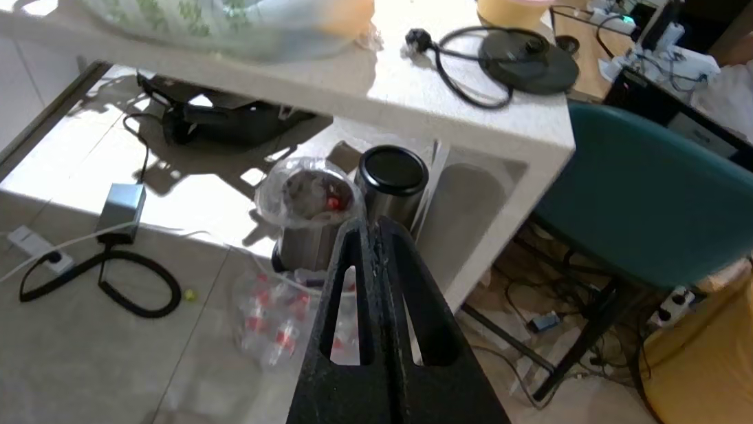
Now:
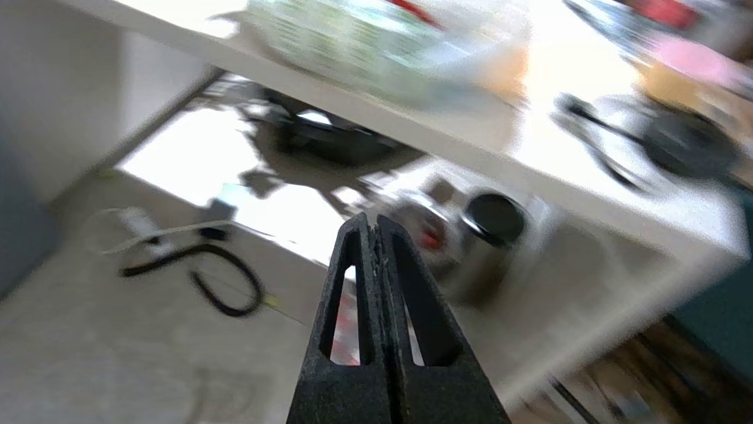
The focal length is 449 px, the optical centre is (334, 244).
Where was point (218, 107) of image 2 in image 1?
[99, 108]
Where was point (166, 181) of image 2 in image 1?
[54, 194]
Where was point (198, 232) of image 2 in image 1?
[98, 240]
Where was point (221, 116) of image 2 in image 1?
[103, 117]
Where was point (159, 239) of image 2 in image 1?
[59, 255]
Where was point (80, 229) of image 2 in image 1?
out of view
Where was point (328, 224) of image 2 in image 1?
[236, 207]
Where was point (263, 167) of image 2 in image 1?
[155, 162]
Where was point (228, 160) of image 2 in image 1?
[116, 160]
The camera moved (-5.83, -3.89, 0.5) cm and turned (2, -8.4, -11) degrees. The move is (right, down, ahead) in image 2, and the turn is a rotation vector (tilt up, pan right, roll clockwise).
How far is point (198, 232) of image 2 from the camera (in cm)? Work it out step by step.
Match in image 1: (98, 240)
Lens distortion: small
With the camera's turn undone = (98, 240) rotated by (-2, 8.4, 11) degrees = (180, 219)
Shift in x = 180 − 198 = -18 px
Pixels from centre = 180 − 334 = -154 px
Depth = (focal length × move right − pixels from centre × move ahead) / shift = (449 × (-5.83) − (-154) × 0.5) / (-18) = (-2617.67 − (-77)) / (-18) = -2540.67 / (-18) = 141.1 cm
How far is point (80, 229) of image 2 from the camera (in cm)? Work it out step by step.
Match in image 1: out of view, so can't triangulate
Depth by eye ≈ 135.3 cm
